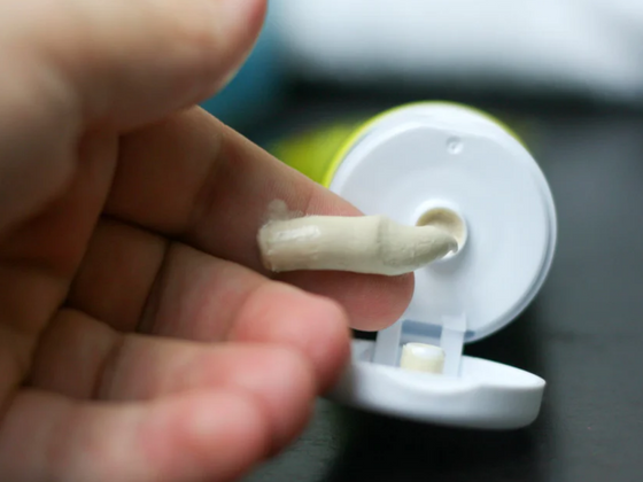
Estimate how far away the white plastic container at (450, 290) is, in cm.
21.2
